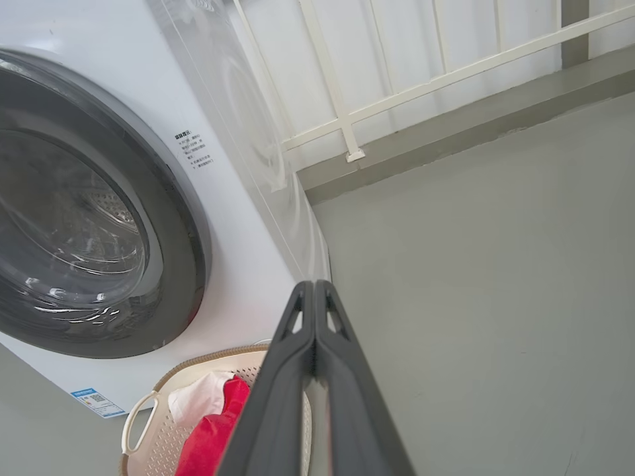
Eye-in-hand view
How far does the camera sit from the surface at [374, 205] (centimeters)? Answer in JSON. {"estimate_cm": 107.8}
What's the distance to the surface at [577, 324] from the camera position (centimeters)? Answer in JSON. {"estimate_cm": 52.4}
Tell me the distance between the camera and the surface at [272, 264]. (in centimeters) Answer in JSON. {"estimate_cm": 48.6}
